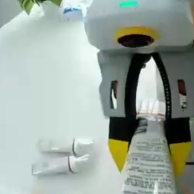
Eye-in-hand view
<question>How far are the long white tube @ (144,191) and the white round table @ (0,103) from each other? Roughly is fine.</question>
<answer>526 mm</answer>
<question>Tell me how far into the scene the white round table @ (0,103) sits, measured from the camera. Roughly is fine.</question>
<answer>482 mm</answer>
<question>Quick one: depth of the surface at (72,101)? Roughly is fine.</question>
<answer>427 mm</answer>
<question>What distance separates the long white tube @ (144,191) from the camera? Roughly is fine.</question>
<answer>86 mm</answer>
